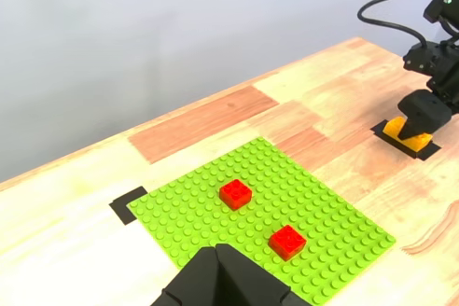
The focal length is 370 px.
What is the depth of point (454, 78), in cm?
50.8
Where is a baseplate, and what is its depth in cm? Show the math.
Location: (323, 251)
Edge pixels: (184, 174), (336, 291)
Span in the image = sqrt((336 - 184)**2 + (291 - 174)**2) = 192 px
Actual span ~ 25.5 cm
Depth = focal length * actual span / span in the image = 370 * 25.5 / 192 = 49.1 cm
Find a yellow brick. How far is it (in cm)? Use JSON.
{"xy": [420, 142], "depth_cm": 58.5}
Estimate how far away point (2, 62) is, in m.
0.930
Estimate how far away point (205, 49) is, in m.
1.313
